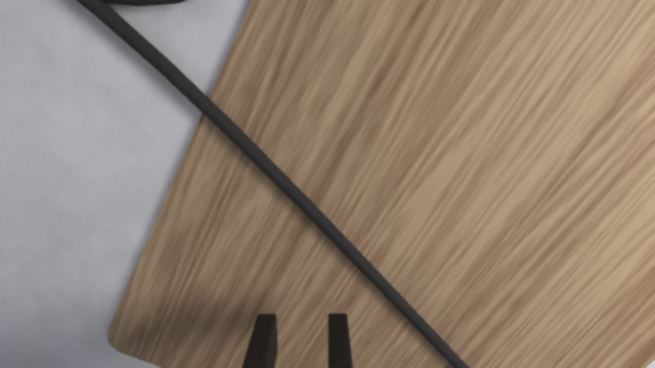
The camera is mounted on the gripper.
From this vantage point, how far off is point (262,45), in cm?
Roughly 14.5 cm from the viewpoint.
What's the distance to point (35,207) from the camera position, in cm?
Roughly 16.7 cm from the viewpoint.
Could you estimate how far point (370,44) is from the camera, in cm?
The camera is 14.7 cm from point (370,44).
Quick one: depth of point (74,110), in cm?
15.4 cm, roughly.
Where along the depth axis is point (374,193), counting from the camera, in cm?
Close to 16.9 cm.
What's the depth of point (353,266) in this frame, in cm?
Estimated at 18.2 cm.
